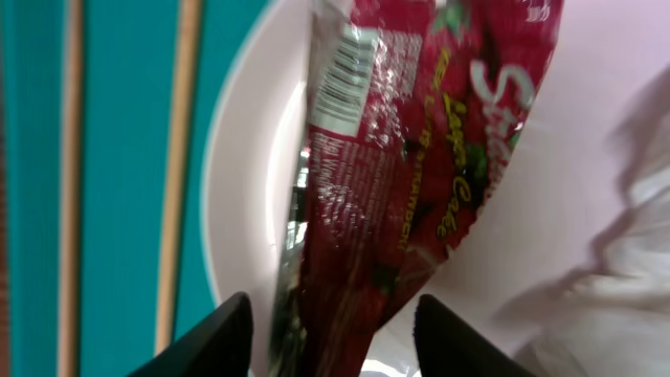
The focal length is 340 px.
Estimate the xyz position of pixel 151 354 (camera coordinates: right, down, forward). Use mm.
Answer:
(-81, 75, 151)

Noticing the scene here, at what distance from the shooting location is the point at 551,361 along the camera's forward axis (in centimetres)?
10.4

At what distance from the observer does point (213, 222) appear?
116 millimetres

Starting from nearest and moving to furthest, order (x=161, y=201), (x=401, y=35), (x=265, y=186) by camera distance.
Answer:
1. (x=401, y=35)
2. (x=265, y=186)
3. (x=161, y=201)

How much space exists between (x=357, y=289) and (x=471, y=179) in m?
0.05

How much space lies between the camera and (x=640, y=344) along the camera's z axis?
0.310ft

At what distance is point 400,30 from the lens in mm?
98

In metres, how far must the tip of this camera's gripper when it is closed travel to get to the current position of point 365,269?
0.01

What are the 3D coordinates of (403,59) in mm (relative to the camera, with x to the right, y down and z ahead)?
(21, -37, 99)

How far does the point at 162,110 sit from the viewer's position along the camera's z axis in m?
0.14

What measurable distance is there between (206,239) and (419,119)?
8.0 centimetres

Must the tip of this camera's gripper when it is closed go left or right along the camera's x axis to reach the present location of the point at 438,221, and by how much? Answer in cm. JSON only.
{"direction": "right", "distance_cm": 3.1}

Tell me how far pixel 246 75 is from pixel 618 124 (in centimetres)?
10.9

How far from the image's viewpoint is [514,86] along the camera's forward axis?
0.09 m

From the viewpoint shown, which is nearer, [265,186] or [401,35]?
[401,35]

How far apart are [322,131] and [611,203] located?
0.279 ft

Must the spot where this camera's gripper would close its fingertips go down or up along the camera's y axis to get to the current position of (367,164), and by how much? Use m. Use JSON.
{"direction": "up", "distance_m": 0.041}

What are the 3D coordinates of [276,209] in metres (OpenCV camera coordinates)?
(-0.020, 0.008, 0.121)

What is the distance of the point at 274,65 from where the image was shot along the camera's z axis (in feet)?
0.35

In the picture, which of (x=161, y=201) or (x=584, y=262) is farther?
(x=161, y=201)

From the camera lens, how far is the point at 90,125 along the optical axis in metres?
0.15

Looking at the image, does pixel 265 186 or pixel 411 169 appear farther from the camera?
pixel 265 186

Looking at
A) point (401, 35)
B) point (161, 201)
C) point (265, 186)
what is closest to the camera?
point (401, 35)

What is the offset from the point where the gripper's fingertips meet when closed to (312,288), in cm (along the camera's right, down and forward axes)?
(-0.5, -0.6, 0.1)

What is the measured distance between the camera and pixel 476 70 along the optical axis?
95 millimetres

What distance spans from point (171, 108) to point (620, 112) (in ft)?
0.51

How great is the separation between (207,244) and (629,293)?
12.9 cm
